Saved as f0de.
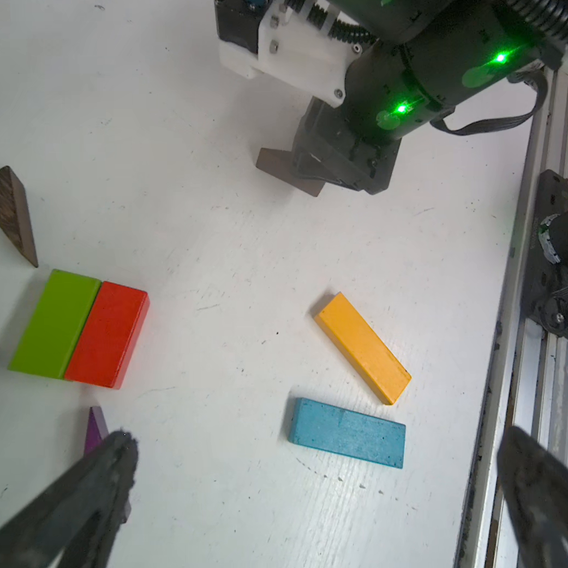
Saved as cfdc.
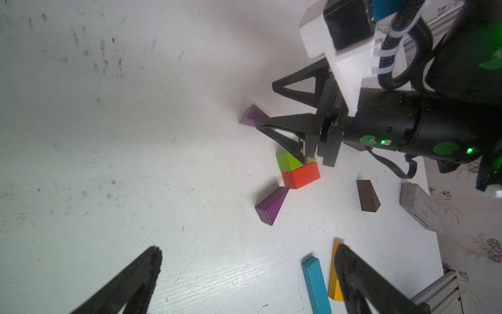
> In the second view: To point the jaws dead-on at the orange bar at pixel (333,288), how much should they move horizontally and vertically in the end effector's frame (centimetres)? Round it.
15 cm right, then 26 cm down
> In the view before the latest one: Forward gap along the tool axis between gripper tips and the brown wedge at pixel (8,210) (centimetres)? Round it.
17 cm
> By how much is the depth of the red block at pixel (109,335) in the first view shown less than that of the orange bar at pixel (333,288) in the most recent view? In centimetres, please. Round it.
8 cm
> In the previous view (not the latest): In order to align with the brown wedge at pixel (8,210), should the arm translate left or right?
left
